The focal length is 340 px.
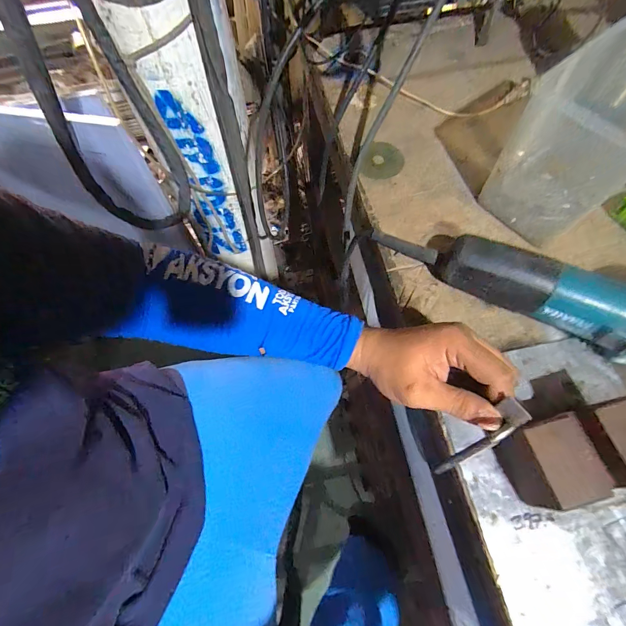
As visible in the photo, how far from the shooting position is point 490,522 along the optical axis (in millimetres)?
302

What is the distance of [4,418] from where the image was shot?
8.50 inches

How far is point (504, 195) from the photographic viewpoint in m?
0.43

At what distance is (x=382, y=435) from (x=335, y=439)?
0.492 ft

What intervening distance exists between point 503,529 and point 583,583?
67 mm

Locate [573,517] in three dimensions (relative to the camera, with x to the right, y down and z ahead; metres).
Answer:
(0.231, 0.181, 0.299)

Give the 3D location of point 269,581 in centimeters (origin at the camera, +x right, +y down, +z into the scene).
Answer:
(-5.3, 32.9, 41.4)

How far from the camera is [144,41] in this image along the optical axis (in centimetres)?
48.2

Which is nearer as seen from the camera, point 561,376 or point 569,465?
point 569,465

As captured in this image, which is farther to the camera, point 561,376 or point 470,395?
point 561,376

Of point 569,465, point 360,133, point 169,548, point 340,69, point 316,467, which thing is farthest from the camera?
point 316,467

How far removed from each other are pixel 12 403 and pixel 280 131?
0.94 meters

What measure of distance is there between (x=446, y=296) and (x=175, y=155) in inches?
21.95

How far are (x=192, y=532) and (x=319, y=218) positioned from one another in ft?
3.71

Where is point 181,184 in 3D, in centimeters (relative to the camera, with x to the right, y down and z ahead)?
(-26.9, -26.3, 69.3)

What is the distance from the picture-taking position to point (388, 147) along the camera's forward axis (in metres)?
0.48

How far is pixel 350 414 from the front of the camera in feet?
3.56

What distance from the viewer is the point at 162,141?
60.6cm

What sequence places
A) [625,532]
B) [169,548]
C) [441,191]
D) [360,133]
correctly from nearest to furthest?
[625,532], [169,548], [441,191], [360,133]

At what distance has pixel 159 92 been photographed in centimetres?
54.8

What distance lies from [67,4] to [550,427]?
1.27 m

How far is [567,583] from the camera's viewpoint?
281mm

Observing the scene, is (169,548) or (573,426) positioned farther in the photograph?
(169,548)
